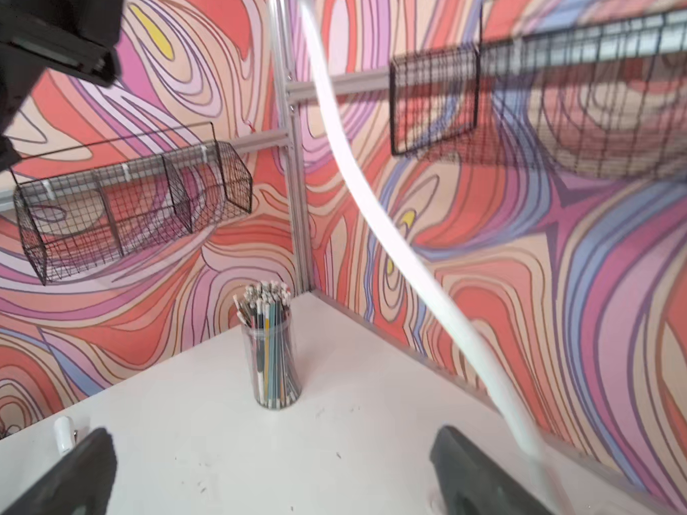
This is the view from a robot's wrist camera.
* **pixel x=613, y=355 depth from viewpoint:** 48.6 centimetres
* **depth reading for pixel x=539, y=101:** 45.7 centimetres
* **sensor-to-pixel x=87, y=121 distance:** 50.3 centimetres
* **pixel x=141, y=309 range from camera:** 65.0 centimetres
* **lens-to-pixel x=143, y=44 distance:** 53.7 centimetres
